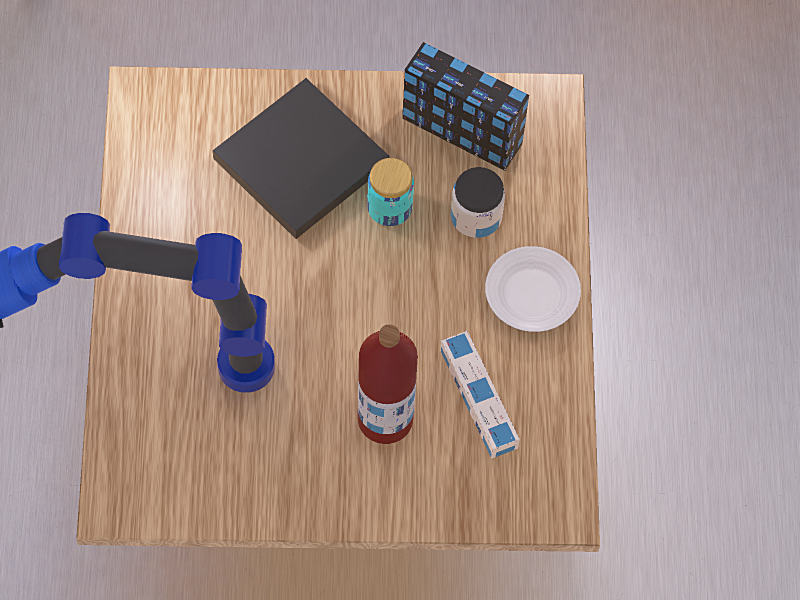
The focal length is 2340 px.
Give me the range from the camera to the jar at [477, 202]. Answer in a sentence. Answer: The jar at [477, 202] has a depth from the camera of 3.77 m.
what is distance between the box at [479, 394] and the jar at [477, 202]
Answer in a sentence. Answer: The estimated distance from the jar at [477, 202] to the box at [479, 394] is 0.32 m.
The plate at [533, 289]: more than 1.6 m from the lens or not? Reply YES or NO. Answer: YES
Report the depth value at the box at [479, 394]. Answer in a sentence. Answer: The camera is separated from the box at [479, 394] by 3.68 m.
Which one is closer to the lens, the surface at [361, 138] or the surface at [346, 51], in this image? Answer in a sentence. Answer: Of the surface at [361, 138] and the surface at [346, 51], the lower depth value goes to the surface at [361, 138].
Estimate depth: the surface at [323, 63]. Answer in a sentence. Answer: The photo places the surface at [323, 63] at a depth of 4.75 m.
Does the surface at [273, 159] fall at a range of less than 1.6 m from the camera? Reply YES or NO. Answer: NO
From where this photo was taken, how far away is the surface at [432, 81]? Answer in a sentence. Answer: The surface at [432, 81] appears at a camera distance of 3.79 m.
